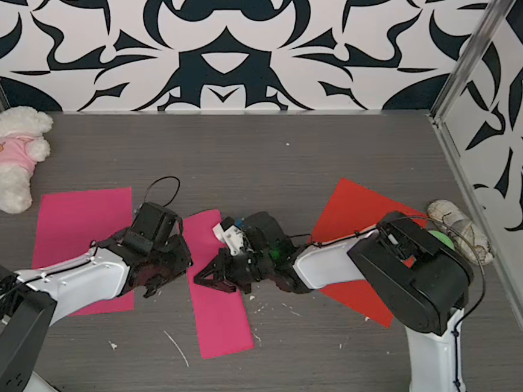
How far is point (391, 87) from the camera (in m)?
1.224
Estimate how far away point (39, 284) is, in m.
0.510
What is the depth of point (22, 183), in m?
0.990
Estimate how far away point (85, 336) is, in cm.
87.1
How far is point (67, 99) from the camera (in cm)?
124.3
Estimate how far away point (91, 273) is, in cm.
58.2
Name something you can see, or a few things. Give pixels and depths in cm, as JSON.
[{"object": "white teddy bear pink shirt", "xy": [3, 168], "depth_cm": 101.5}]
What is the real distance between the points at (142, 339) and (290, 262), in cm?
32.6
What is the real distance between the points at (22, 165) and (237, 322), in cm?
57.9
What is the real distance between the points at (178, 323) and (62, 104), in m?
0.684
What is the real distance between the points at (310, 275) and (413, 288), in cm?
19.9
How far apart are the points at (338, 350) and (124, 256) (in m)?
0.464
